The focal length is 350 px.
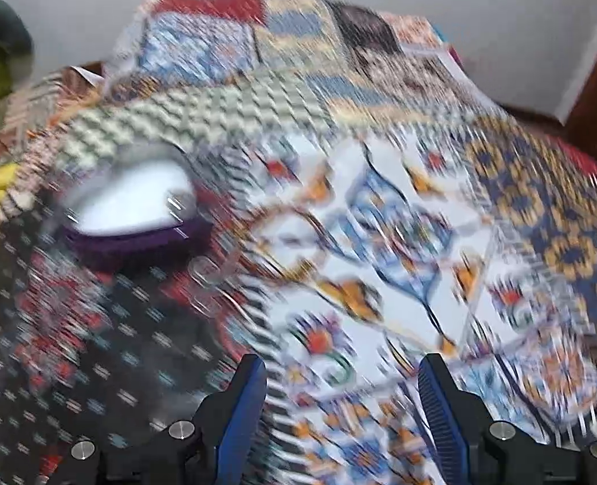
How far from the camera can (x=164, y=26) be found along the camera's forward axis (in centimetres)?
51.7

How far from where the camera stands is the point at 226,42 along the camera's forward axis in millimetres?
574

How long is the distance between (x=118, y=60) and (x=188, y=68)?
15.1 cm

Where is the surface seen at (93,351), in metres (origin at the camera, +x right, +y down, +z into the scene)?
(-0.113, 0.055, 0.161)

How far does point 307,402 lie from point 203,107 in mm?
270

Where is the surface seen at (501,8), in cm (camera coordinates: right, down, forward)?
(95.2, -122.0, 125.6)

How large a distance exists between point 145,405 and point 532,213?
299mm

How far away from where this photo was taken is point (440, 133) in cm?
30.1

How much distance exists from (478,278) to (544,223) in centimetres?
8.2

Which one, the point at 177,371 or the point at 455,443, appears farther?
the point at 177,371

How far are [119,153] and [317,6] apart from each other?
657 millimetres

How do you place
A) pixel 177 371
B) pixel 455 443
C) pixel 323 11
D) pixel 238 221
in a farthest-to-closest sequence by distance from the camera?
pixel 323 11 → pixel 238 221 → pixel 177 371 → pixel 455 443

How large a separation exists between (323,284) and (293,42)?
21.93 inches

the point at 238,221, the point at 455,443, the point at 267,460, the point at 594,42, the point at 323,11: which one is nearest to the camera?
the point at 455,443

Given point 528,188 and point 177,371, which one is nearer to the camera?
point 177,371

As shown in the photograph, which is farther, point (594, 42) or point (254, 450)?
point (594, 42)

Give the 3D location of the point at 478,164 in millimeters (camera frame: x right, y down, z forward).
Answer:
(164, -76, 290)

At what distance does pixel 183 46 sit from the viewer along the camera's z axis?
0.518 meters

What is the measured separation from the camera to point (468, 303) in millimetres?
206

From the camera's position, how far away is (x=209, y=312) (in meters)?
0.186

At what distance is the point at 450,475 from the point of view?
0.066 meters

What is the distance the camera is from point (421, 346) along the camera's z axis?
0.593 feet

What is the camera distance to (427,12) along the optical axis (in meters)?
1.309
